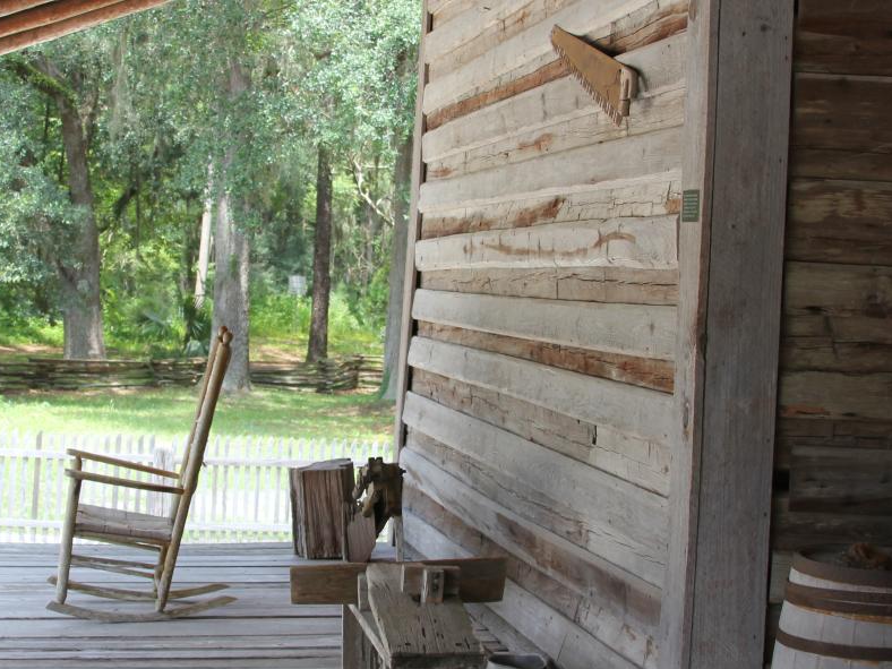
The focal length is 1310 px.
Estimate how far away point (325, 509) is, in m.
4.688
